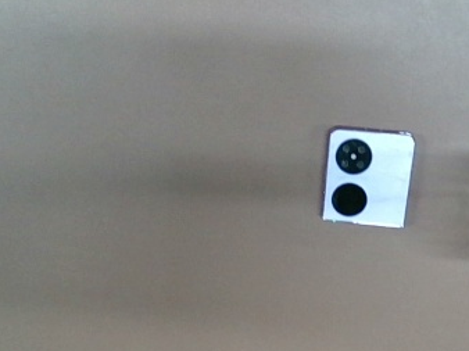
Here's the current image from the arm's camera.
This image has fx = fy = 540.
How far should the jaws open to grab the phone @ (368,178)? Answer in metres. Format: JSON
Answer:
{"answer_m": 0.077}
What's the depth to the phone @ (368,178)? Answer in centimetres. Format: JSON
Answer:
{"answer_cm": 48.6}
